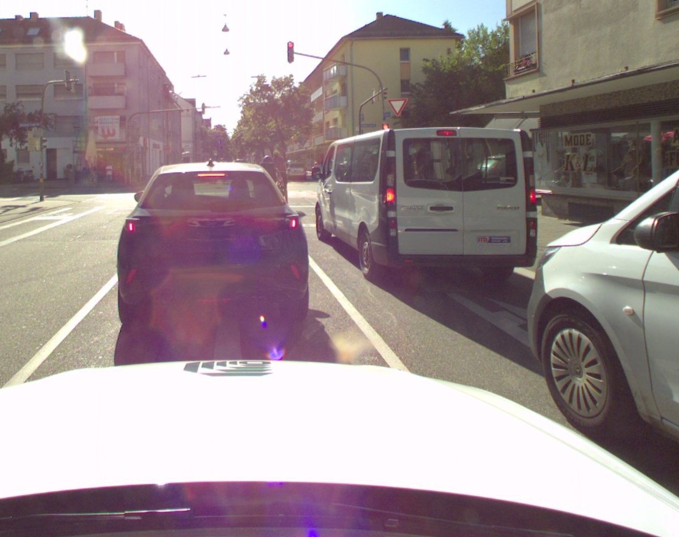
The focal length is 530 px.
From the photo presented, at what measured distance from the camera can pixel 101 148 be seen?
46657 mm

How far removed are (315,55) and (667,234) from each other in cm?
2076

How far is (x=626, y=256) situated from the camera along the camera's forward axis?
3.17m

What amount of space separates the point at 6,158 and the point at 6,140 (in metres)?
1.62

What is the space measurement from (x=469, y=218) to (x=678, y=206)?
3.85m

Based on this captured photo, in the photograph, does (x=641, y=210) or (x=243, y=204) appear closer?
(x=641, y=210)

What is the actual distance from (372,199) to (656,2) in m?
8.04

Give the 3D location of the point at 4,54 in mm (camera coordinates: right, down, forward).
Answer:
(-29158, -17974, 39286)

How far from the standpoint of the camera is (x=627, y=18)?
11.7m

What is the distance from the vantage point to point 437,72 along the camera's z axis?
41.2 meters

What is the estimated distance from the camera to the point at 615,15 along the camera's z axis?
11.9m

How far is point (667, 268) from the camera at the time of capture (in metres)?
2.90

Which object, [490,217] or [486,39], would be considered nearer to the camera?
[490,217]

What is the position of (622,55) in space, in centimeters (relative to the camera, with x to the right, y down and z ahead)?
(569, -442, 1194)

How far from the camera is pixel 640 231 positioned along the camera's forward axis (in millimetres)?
2811

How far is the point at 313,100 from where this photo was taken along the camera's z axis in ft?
214

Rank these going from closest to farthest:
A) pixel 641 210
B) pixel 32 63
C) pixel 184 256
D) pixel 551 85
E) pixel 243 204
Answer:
1. pixel 641 210
2. pixel 184 256
3. pixel 243 204
4. pixel 551 85
5. pixel 32 63

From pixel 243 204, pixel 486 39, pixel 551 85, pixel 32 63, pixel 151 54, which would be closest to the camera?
pixel 243 204

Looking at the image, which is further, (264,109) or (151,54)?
(264,109)

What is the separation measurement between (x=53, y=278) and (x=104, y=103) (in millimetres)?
39891

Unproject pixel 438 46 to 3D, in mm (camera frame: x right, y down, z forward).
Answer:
(8505, -19154, 46980)

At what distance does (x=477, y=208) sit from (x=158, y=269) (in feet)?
12.9

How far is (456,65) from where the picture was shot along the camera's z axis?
40.0 m
